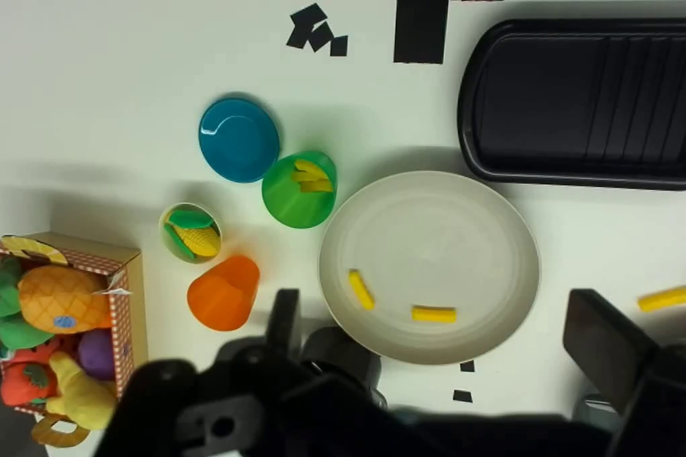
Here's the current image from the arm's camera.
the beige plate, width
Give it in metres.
I'd say 0.252 meters.
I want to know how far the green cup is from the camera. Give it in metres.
Close to 0.543 meters.
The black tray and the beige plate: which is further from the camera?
It would be the beige plate.
